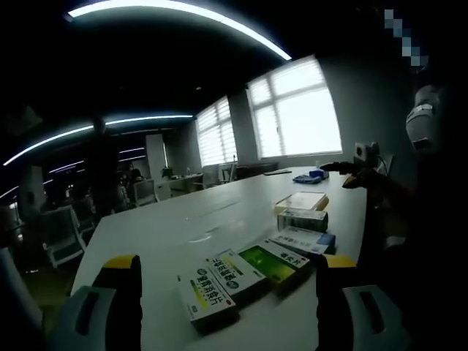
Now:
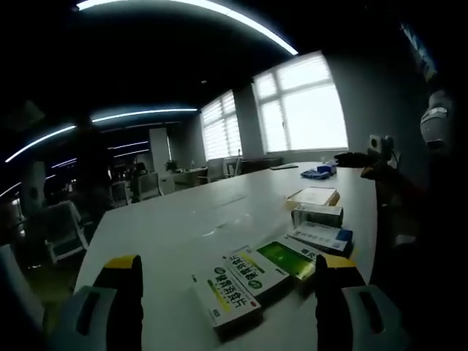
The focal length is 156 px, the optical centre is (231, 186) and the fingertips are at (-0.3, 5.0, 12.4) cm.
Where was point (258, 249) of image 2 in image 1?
[239, 253]
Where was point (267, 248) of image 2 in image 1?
[248, 252]
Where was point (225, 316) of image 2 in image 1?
[202, 312]
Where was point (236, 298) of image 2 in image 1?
[214, 297]
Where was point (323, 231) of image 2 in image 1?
[305, 235]
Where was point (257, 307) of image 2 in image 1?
[231, 305]
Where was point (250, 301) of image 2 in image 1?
[226, 300]
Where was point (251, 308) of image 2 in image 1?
[226, 306]
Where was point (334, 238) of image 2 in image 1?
[315, 242]
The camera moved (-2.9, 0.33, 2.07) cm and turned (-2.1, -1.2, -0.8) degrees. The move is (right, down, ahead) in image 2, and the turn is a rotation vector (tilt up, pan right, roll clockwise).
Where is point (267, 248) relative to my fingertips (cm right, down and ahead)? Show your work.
Match in image 1: (248, 252)
Lens distortion: too large to triangulate
Depth: about 26.3 cm
Right of the camera: about 6.5 cm
Down from the camera: about 11.5 cm
From the fingertips = (right, down, depth) - fingertips = (6.5, 11.5, 26.3) - (-0.3, 5.0, 12.4) = (6.8, 6.5, 13.9) cm
Between the fingers? no
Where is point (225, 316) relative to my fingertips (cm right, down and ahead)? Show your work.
Match in image 1: (202, 312)
Lens distortion: too large to triangulate
Depth: about 13.2 cm
Right of the camera: about -0.7 cm
Down from the camera: about 15.0 cm
From the fingertips = (right, down, depth) - fingertips = (-0.7, 15.0, 13.2) - (-0.3, 5.0, 12.4) = (-0.4, 10.0, 0.8) cm
Between the fingers? no
